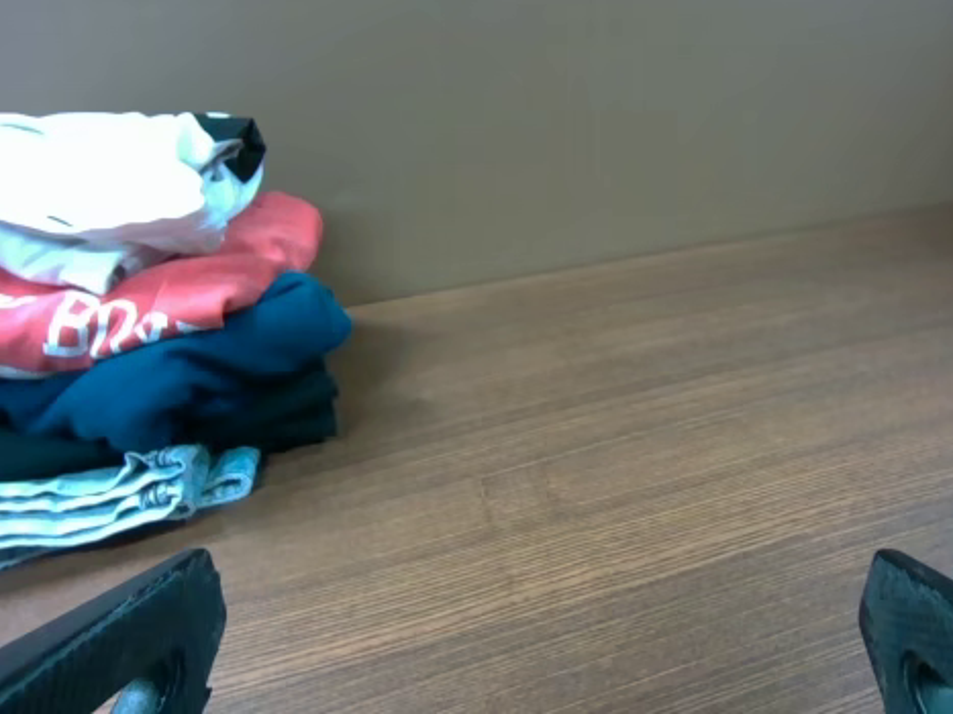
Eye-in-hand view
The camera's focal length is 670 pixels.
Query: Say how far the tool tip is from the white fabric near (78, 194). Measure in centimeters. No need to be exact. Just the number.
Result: 35
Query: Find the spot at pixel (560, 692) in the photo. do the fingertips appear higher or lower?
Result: higher
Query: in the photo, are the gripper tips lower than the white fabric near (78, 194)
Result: yes
